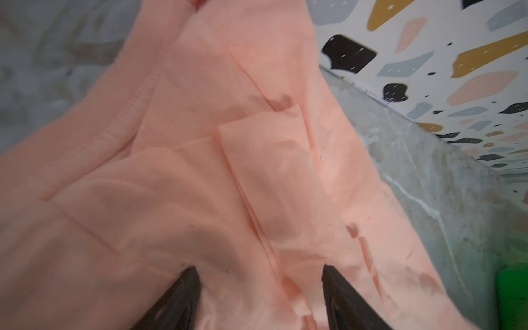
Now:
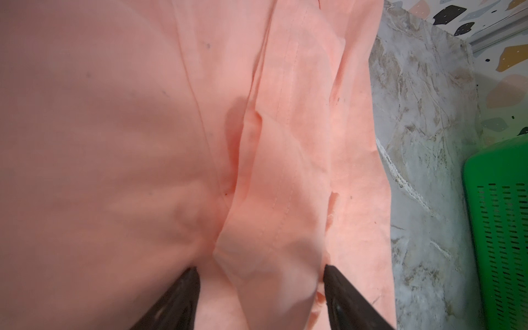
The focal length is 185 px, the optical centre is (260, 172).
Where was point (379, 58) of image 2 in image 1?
[452, 188]
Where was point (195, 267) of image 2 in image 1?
moved
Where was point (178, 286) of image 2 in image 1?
on the gripper
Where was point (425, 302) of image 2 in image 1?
out of view
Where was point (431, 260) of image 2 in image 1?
out of view
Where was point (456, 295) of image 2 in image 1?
out of view
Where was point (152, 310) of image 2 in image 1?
on the gripper
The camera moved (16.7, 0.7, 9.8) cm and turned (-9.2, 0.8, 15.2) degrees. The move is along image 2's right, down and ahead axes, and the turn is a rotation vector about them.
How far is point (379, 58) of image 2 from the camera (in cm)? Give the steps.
Match in image 1: (452, 188)
Lens distortion: small, but non-square pixels can throw off triangulation
Depth by eye ≈ 19.5 cm
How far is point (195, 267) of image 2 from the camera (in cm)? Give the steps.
Match in image 1: it moved, so can't triangulate
Depth by eye ≈ 9.4 cm
